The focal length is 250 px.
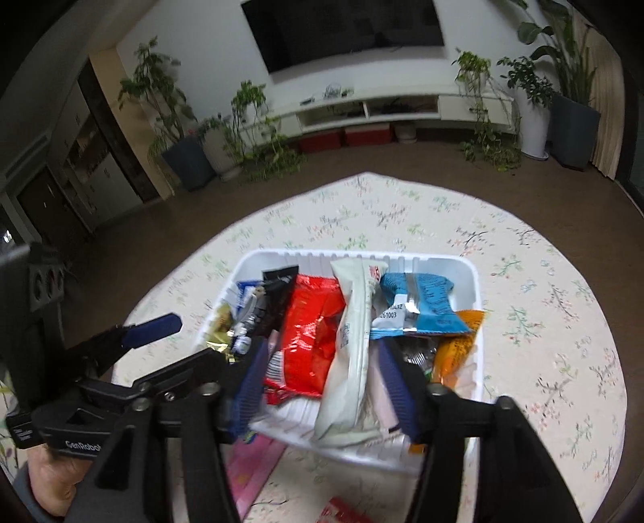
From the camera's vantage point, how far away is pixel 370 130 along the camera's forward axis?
1.578m

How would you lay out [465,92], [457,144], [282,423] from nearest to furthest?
[282,423], [465,92], [457,144]

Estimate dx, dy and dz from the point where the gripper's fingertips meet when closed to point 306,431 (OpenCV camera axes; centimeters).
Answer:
(-1.3, 8.2, 3.7)

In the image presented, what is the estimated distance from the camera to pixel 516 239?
9.65 inches

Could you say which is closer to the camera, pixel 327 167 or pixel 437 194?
pixel 437 194

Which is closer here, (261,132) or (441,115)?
(441,115)

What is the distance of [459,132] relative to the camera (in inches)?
56.79

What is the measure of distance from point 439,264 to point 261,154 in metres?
1.935

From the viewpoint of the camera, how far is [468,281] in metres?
0.207

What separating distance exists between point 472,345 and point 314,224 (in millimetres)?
278

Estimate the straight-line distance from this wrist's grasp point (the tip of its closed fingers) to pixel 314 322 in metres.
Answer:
0.073

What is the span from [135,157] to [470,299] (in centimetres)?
311.8

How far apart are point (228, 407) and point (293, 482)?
0.153 meters

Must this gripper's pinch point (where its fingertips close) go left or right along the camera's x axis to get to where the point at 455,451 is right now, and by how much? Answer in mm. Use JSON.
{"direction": "right", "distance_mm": 34}

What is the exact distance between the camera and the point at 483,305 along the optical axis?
20.9 centimetres

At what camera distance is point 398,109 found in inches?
56.74

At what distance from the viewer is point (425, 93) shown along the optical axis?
1.198 metres

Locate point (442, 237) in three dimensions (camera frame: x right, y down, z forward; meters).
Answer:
(0.153, -0.053, 0.283)

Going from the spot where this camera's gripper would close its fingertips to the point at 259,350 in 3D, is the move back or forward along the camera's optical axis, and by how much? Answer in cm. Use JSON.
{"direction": "back", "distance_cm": 2.6}

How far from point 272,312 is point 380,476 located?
168mm

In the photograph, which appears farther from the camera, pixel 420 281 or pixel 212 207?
pixel 212 207

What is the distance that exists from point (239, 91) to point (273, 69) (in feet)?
1.011

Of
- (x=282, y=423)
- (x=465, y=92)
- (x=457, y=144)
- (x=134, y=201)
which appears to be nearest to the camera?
(x=282, y=423)

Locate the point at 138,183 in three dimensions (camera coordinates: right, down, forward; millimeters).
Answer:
(-2197, -1141, 2200)

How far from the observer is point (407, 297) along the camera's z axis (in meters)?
0.178

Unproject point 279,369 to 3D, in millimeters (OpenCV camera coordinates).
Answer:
(-34, 74, 191)

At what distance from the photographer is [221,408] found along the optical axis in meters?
0.067
